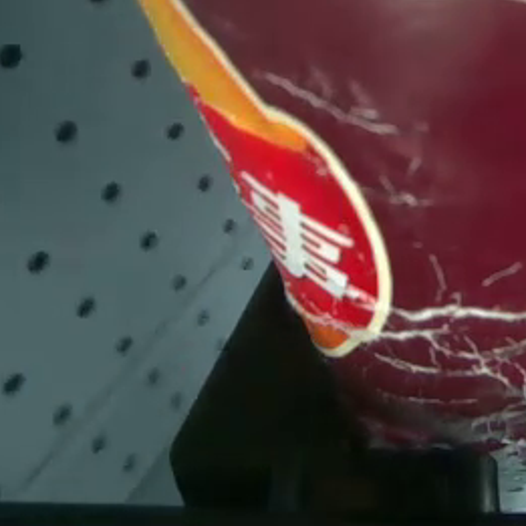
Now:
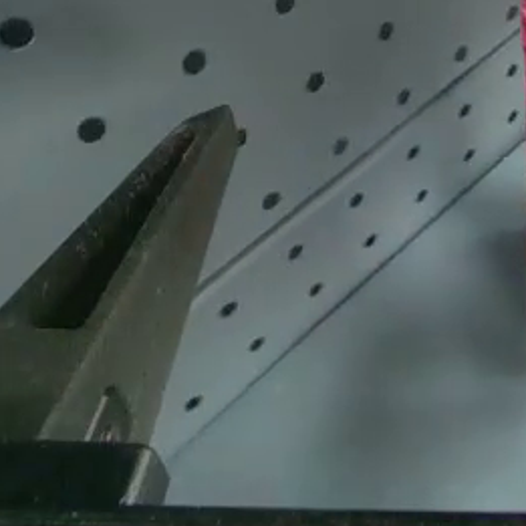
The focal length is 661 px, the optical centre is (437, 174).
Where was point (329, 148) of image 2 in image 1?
[167, 291]
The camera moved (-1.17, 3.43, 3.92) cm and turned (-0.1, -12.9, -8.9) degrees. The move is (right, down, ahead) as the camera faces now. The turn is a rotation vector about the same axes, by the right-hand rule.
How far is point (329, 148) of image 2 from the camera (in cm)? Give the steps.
Same point in image 1: (167, 291)
Lens distortion: small
With the camera's turn undone = (167, 291) rotated by (0.1, 12.9, 8.9) degrees = (315, 253)
Shift in y = 253 - 148 = 105 px
Pixels from centre = 253 - 174 = 79 px
Depth = (focal length * move down - pixels from centre * move ahead) / shift = (661 * 3.43 - 79 * 3.92) / 105 = (2267.23 - 309.68) / 105 = 1957.55 / 105 = 18.6 cm
